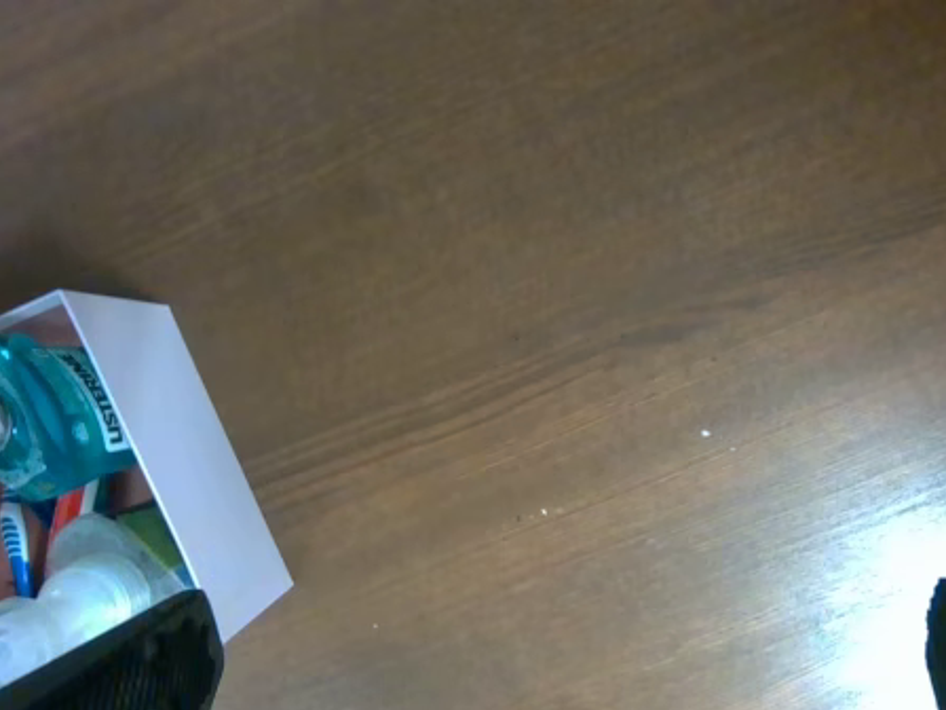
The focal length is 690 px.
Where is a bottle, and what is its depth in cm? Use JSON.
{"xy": [15, 415], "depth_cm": 28.5}
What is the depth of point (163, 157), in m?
0.421
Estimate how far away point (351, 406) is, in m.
0.422
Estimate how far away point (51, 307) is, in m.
0.333
